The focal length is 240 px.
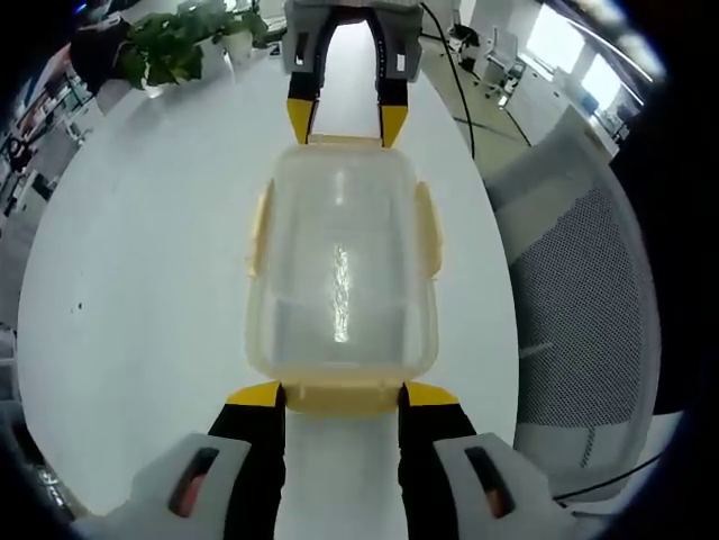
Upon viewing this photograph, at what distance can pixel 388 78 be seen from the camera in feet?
0.425

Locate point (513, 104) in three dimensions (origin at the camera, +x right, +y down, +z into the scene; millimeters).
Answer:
(1955, -2032, 1823)

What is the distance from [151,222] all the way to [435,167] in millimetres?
391

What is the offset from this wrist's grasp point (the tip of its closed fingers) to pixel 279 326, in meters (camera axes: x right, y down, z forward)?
(-0.050, -0.011, 0.039)

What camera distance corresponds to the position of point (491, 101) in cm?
202.1

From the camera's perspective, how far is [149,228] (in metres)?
0.223

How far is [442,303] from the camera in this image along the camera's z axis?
218 mm

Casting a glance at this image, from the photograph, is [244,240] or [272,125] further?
[272,125]

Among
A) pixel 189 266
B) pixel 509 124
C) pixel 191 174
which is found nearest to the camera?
pixel 189 266

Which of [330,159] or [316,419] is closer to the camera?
[316,419]

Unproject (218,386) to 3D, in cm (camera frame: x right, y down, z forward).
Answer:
(-12.2, 10.4, 17.4)

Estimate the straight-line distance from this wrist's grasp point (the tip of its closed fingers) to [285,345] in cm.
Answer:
5.6

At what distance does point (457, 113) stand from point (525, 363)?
2.346 metres

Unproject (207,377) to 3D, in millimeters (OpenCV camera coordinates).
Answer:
(-135, 98, 176)

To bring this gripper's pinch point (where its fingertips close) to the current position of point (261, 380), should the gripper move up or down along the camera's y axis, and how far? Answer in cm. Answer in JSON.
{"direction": "down", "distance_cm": 4.4}

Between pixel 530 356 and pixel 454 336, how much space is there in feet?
0.429

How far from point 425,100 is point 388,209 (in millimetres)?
338

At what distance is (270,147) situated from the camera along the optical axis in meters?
0.276

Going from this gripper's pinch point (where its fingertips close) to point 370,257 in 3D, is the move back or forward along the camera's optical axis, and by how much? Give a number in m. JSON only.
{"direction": "forward", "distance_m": 0.063}

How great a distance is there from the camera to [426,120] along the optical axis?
1.078ft

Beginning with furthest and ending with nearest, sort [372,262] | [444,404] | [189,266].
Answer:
[189,266] > [372,262] > [444,404]

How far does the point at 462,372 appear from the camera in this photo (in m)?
0.195

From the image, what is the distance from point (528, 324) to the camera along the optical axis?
0.234 m

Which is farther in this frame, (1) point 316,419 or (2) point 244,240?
(2) point 244,240

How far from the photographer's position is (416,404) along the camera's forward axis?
0.083 m

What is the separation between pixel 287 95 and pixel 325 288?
0.382 metres

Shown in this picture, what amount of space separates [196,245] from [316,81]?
0.202 metres
